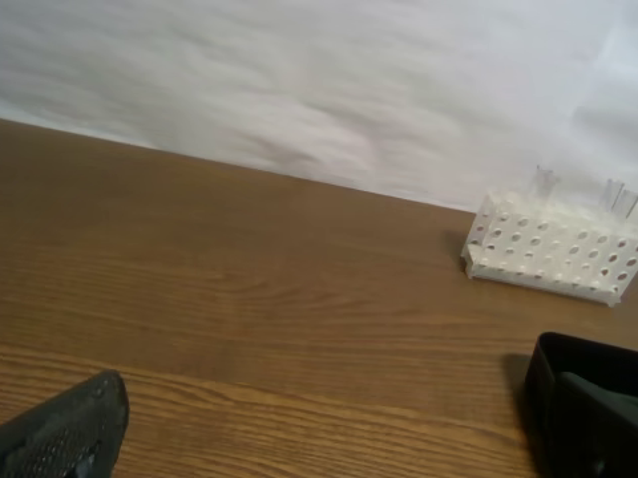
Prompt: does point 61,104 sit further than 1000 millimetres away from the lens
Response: No.

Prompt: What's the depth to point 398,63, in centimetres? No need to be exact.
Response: 55 centimetres.

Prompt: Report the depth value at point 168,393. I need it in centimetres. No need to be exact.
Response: 29 centimetres.

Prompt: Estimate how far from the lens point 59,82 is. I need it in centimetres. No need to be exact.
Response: 61 centimetres.

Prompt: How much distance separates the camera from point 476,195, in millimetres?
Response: 629 millimetres.

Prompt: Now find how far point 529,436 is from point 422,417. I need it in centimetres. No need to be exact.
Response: 8 centimetres.

